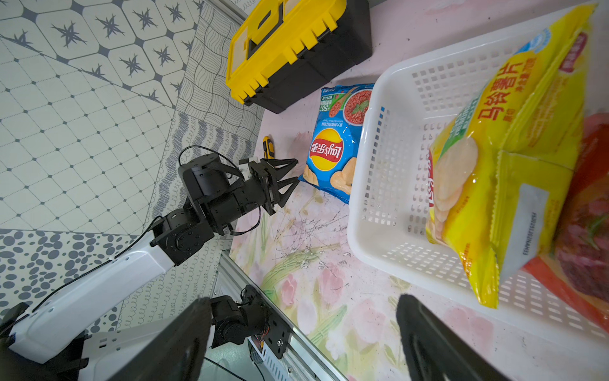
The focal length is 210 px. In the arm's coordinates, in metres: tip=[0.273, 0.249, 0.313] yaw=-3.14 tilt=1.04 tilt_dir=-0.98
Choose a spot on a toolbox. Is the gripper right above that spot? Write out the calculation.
Toolbox: pixel (299, 41)
Spot straight below the gripper: (429, 284)
Error right in the picture ~ -0.142 m
Error up in the picture ~ 0.395 m
Picture right, in the arm's axes = (cos(yaw), sin(yaw)) = (cos(-3.14), sin(-3.14)) = (-1.000, -0.002)
Picture up, in the arm's axes = (-sin(yaw), cos(yaw)) = (0.002, -1.000)
Move = error right * picture right + error up * picture up = -0.142 * (-1.000, -0.002) + 0.395 * (0.002, -1.000) = (0.143, -0.395) m
Goal = tip + move = (0.273, 0.249) + (0.143, -0.395) = (0.416, -0.146) m
Distance to move = sqrt(0.143**2 + (-0.395)**2) = 0.420 m
Lined up (within 0.02 m)? 0.420 >= 0.02, so no
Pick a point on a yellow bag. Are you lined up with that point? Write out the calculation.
Yellow bag: pixel (504, 152)
Spot straight below the gripper: (429, 284)
Error right in the picture ~ 0.082 m
Error up in the picture ~ 0.083 m
Picture right, in the arm's axes = (cos(yaw), sin(yaw)) = (cos(-3.14), sin(-3.14)) = (-1.000, -0.002)
Picture up, in the arm's axes = (-sin(yaw), cos(yaw)) = (0.002, -1.000)
Move = error right * picture right + error up * picture up = 0.082 * (-1.000, -0.002) + 0.083 * (0.002, -1.000) = (-0.082, -0.083) m
Goal = tip + move = (0.273, 0.249) + (-0.082, -0.083) = (0.191, 0.166) m
Distance to move = sqrt((-0.082)**2 + (-0.083)**2) = 0.117 m
Lined up (within 0.02 m)? 0.117 >= 0.02, so no
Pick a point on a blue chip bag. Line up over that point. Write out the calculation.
Blue chip bag: pixel (345, 101)
Spot straight below the gripper: (429, 284)
Error right in the picture ~ -0.098 m
Error up in the picture ~ 0.291 m
Picture right, in the arm's axes = (cos(yaw), sin(yaw)) = (cos(-3.14), sin(-3.14)) = (-1.000, -0.002)
Picture up, in the arm's axes = (-sin(yaw), cos(yaw)) = (0.002, -1.000)
Move = error right * picture right + error up * picture up = -0.098 * (-1.000, -0.002) + 0.291 * (0.002, -1.000) = (0.099, -0.291) m
Goal = tip + move = (0.273, 0.249) + (0.099, -0.291) = (0.372, -0.042) m
Distance to move = sqrt(0.099**2 + (-0.291)**2) = 0.307 m
Already lined up (within 0.02 m)? 0.307 >= 0.02, so no
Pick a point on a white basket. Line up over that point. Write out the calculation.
White basket: pixel (426, 88)
Spot straight below the gripper: (429, 284)
Error right in the picture ~ 0.029 m
Error up in the picture ~ 0.248 m
Picture right, in the arm's axes = (cos(yaw), sin(yaw)) = (cos(-3.14), sin(-3.14)) = (-1.000, -0.002)
Picture up, in the arm's axes = (-sin(yaw), cos(yaw)) = (0.002, -1.000)
Move = error right * picture right + error up * picture up = 0.029 * (-1.000, -0.002) + 0.248 * (0.002, -1.000) = (-0.029, -0.248) m
Goal = tip + move = (0.273, 0.249) + (-0.029, -0.248) = (0.244, 0.001) m
Distance to move = sqrt((-0.029)**2 + (-0.248)**2) = 0.250 m
Already lined up (within 0.02 m)? 0.250 >= 0.02, so no
